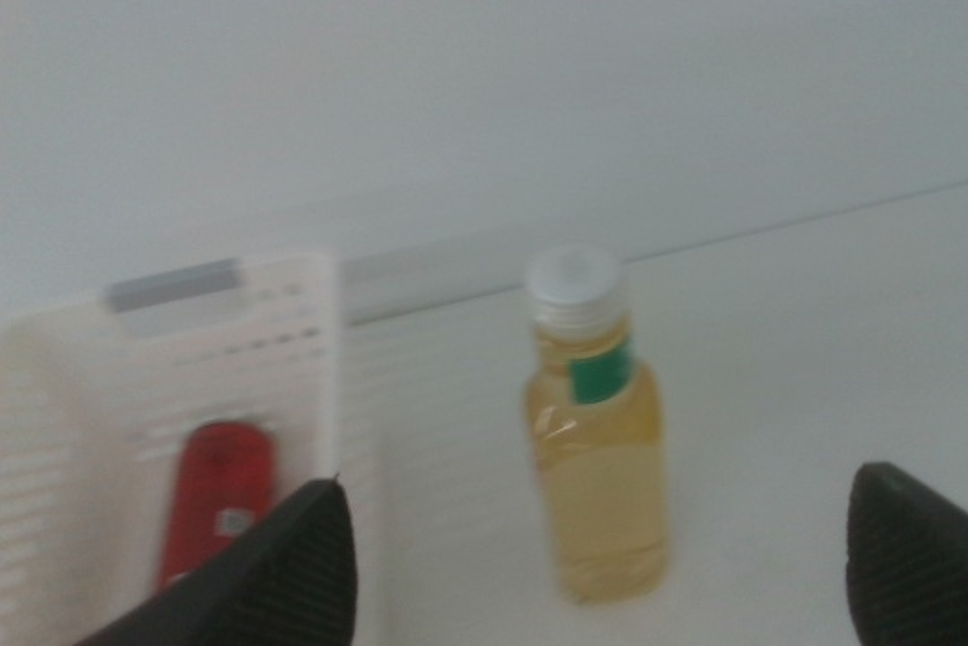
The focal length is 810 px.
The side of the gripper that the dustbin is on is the left.
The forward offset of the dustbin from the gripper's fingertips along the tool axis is 14 inches.
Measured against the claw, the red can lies left.
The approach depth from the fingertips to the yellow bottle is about 8 inches.
